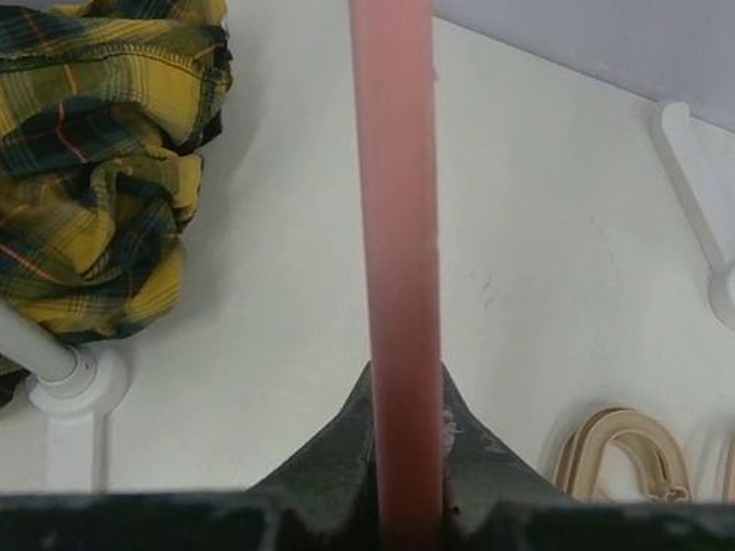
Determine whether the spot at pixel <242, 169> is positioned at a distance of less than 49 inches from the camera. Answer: Yes.
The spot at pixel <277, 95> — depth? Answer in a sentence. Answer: The spot at pixel <277, 95> appears at a camera distance of 22.1 inches.
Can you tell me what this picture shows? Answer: A pinkish-red bar held upright in front of a dark gripper, above a white surface with a crumpled plaid cloth, white fittings and some beige curved objects.
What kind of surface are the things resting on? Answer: They are on a plain white surface with a few faint marks.
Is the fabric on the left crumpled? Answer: Yes, it's crumpled.
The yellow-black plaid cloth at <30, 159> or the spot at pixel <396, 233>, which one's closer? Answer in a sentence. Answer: Of the yellow-black plaid cloth at <30, 159> and the spot at pixel <396, 233>, the one nearer the lens is the spot at pixel <396, 233>.
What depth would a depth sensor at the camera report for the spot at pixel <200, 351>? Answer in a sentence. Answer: The distance between the lens and the spot at pixel <200, 351> is 18.4 inches.
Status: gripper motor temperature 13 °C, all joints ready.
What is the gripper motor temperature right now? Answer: The gripper motor temperature is 13 °C.
